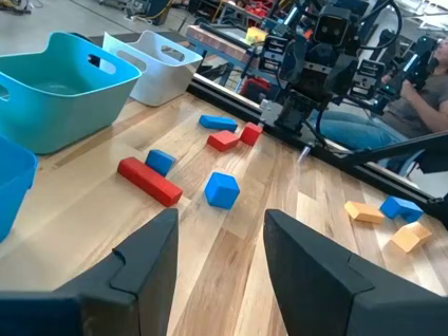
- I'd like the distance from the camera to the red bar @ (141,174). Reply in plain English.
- It's about 37.7 cm away.
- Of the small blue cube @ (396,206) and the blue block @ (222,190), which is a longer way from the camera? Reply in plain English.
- The small blue cube is farther.
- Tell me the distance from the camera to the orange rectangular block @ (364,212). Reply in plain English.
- Roughly 53.3 cm from the viewpoint.
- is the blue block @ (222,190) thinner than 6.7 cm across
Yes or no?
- Yes.
